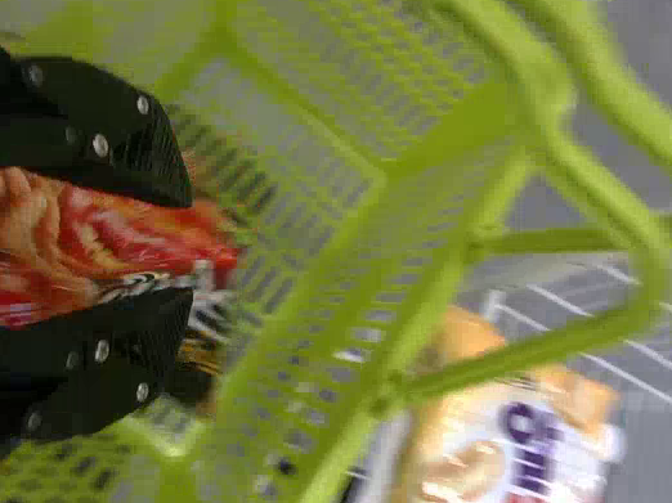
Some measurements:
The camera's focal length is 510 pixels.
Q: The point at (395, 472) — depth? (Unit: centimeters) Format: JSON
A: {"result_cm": 32.0}
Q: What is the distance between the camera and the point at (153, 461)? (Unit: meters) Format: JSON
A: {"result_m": 0.309}
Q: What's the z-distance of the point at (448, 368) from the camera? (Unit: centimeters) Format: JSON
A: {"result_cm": 18.0}
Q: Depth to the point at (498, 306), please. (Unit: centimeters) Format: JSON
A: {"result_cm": 43.3}
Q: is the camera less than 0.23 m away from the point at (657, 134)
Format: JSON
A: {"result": true}
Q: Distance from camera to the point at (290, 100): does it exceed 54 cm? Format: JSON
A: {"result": false}
